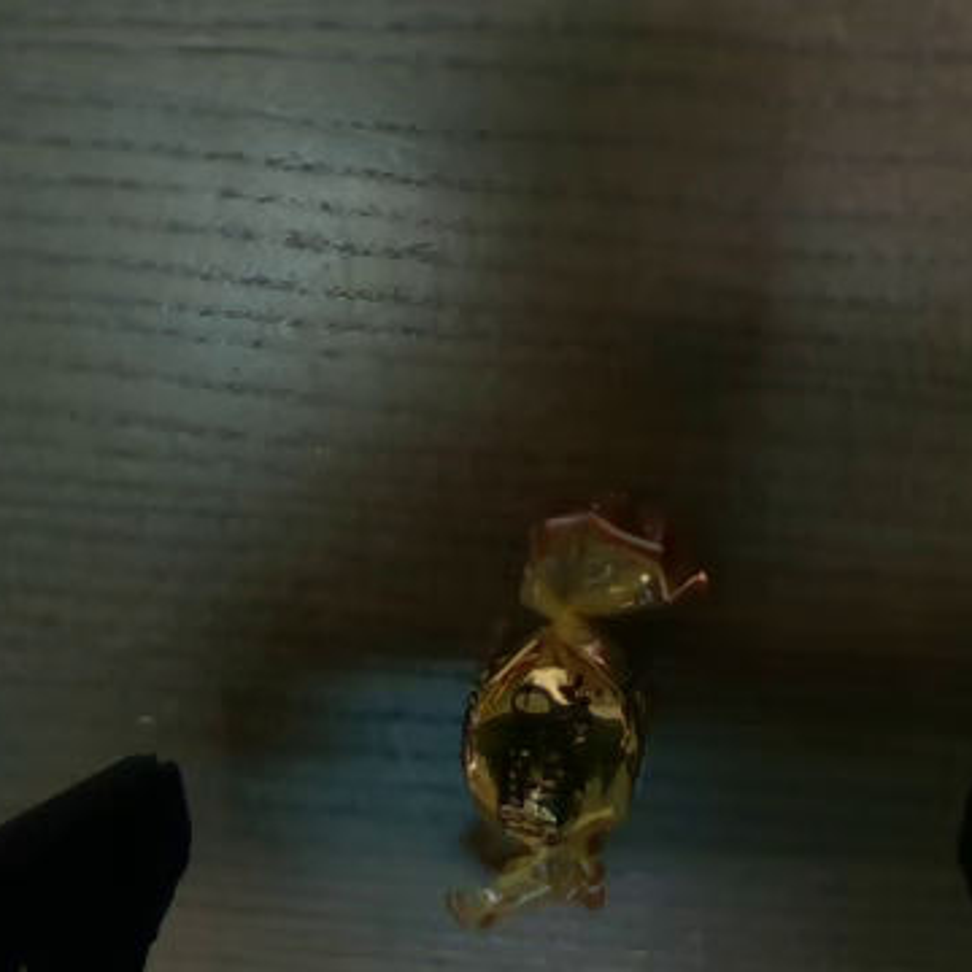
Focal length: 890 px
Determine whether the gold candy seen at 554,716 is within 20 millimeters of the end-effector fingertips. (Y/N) Y
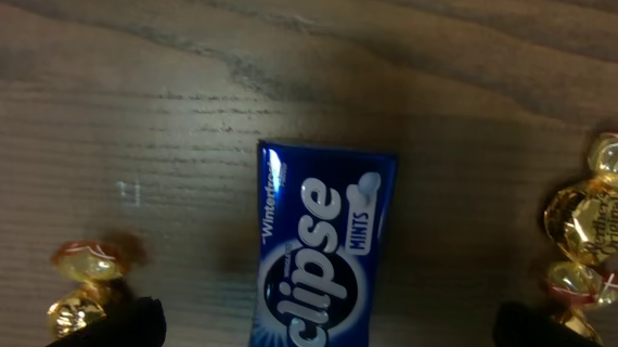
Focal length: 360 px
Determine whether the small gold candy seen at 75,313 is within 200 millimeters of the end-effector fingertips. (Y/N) Y
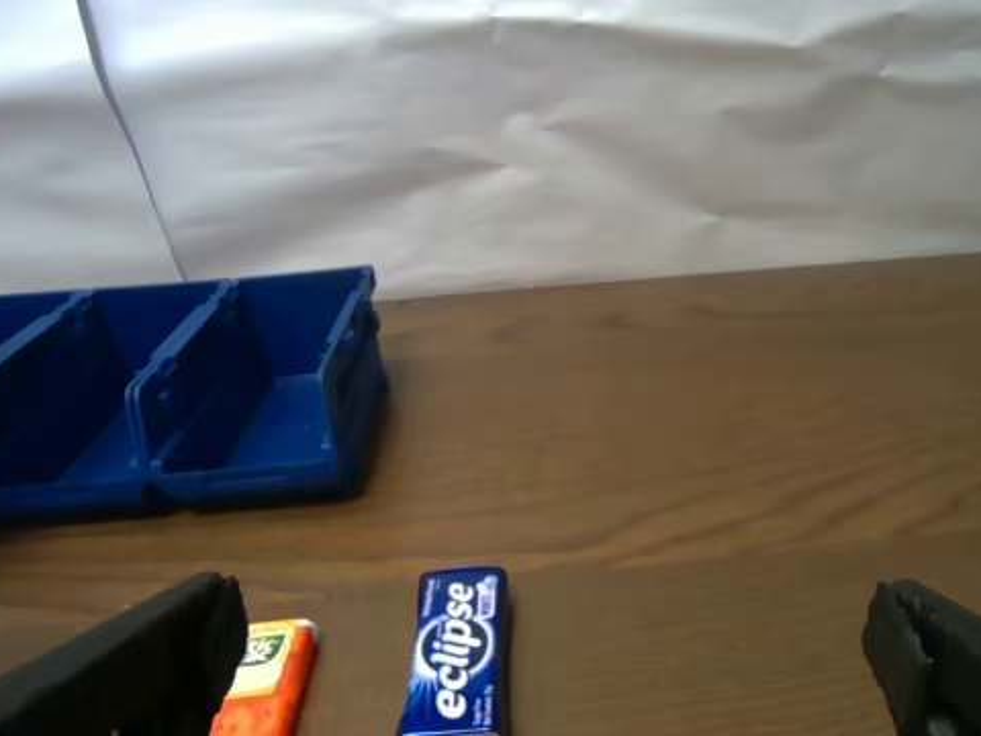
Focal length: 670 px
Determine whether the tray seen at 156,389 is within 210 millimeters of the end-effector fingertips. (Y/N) N
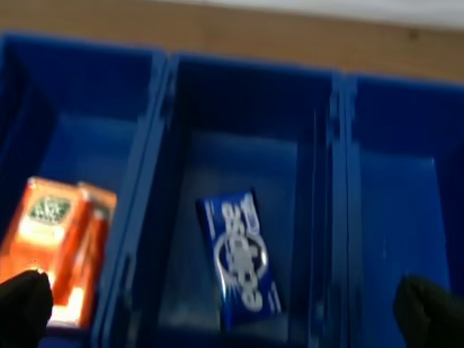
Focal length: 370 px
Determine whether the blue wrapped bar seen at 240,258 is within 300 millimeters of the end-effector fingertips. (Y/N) Y
